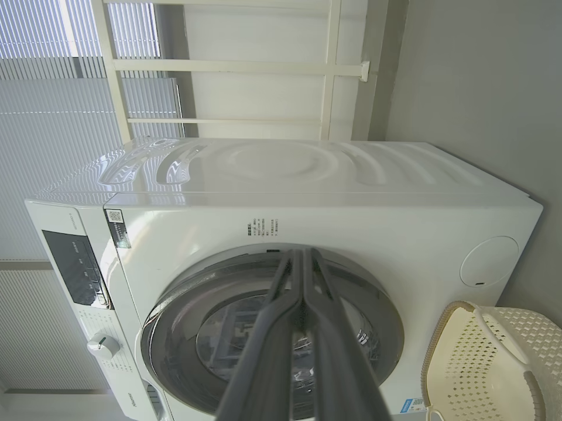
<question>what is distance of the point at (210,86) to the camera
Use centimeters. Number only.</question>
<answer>97.5</answer>
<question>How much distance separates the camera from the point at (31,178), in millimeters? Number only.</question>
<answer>1115</answer>
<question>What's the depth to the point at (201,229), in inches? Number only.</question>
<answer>15.5</answer>
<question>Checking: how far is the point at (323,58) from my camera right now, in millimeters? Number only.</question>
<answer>926</answer>
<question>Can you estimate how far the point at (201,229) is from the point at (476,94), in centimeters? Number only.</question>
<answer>58.6</answer>
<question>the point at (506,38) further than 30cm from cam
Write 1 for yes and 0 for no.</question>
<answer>1</answer>
